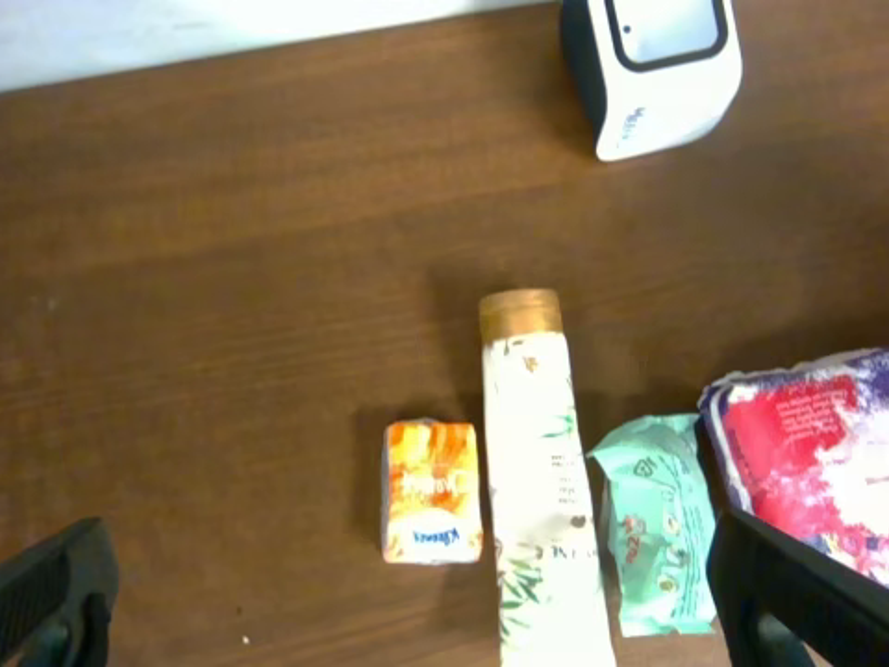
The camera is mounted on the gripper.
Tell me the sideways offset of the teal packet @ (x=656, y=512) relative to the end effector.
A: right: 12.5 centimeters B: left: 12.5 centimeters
A
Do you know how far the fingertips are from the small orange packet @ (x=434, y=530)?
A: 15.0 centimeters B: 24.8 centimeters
B
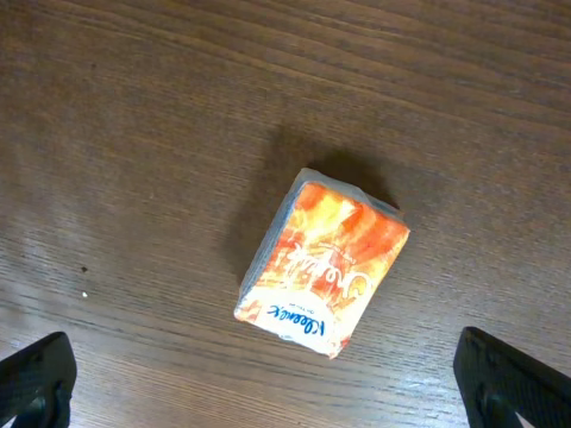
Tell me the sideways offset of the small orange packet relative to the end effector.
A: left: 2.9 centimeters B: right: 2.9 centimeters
B
